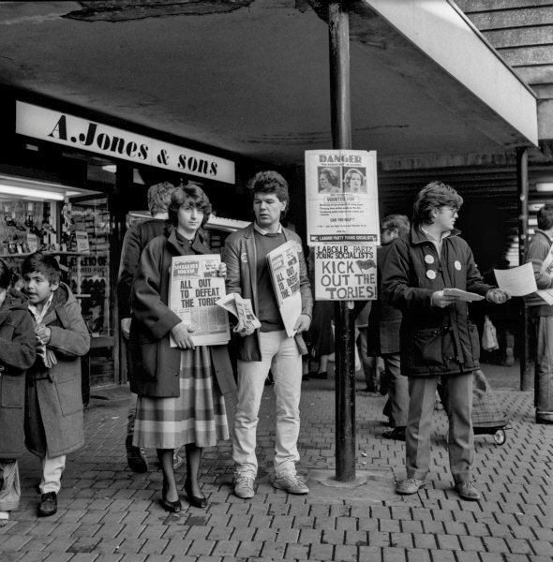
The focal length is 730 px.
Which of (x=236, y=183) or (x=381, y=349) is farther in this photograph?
(x=236, y=183)

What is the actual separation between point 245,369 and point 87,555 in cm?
152

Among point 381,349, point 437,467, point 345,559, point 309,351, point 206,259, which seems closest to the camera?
point 345,559

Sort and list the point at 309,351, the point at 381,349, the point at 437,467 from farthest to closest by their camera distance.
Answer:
the point at 309,351, the point at 381,349, the point at 437,467

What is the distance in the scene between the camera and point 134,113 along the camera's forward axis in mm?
8656

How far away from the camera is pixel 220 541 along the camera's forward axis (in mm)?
3943

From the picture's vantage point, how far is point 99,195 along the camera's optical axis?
8.98m

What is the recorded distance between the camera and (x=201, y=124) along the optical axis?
9.30 meters

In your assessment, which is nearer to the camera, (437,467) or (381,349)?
(437,467)

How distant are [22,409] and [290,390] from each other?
1.68m

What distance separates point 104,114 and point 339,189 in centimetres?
459

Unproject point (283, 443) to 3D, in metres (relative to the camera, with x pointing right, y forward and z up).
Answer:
(0.05, 4.83, -1.08)

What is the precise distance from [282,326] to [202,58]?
3.14 m

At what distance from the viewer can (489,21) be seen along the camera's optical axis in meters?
10.0

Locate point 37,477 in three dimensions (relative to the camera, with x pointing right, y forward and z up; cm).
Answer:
(-172, 520, -141)

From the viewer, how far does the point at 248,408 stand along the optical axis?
15.6 ft

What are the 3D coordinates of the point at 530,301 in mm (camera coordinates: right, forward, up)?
(2496, 7113, -198)

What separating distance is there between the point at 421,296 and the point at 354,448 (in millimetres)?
1206

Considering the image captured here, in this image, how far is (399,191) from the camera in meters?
14.6

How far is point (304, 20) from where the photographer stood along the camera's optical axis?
5.75 m

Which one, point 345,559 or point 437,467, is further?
point 437,467

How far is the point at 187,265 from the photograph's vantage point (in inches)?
177

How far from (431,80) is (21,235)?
4.73 m
